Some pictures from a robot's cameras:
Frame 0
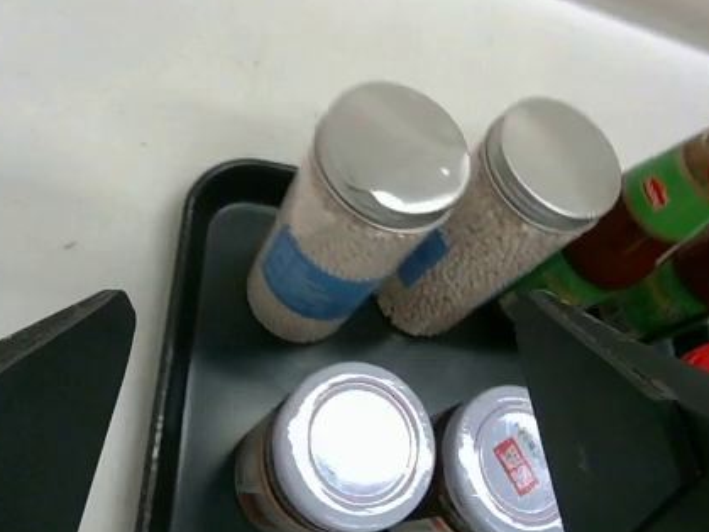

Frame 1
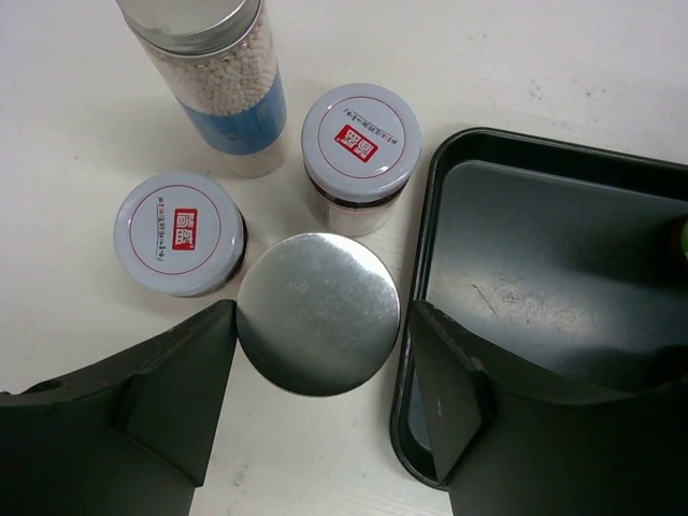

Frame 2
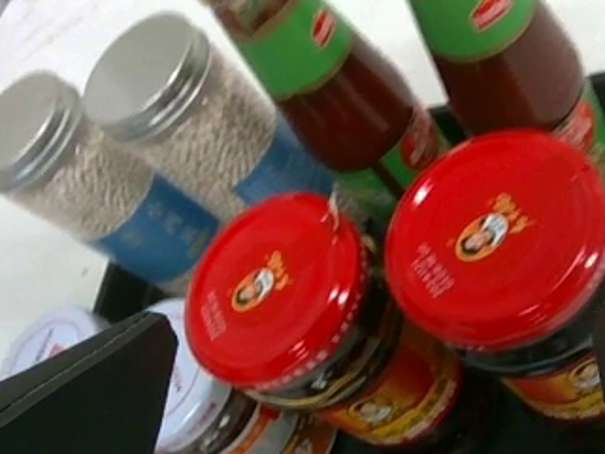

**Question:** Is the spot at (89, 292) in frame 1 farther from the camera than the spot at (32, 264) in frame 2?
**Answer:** No

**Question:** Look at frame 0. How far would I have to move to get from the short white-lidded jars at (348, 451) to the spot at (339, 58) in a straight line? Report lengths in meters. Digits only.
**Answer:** 0.296

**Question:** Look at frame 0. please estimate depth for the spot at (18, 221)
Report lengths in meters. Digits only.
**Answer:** 0.332

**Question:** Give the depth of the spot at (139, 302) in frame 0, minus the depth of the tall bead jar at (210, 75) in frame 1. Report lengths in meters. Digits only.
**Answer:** 0.153

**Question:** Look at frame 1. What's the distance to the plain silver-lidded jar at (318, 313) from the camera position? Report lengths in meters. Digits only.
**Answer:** 0.146

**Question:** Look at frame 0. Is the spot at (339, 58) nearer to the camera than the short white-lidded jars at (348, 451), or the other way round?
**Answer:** short white-lidded jars at (348, 451)

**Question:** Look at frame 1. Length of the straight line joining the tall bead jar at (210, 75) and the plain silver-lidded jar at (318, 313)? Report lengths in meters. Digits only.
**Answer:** 0.118

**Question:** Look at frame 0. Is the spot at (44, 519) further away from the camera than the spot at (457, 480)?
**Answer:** No

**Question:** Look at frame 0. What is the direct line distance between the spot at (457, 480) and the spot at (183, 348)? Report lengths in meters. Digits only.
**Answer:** 0.147

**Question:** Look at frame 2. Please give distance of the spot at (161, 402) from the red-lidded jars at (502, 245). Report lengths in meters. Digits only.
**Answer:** 0.097

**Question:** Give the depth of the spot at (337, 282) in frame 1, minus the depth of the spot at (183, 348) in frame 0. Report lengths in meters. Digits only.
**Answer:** -0.176

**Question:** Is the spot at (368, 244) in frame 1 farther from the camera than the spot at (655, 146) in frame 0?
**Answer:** No

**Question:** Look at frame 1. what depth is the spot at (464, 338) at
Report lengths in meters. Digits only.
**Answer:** 0.104

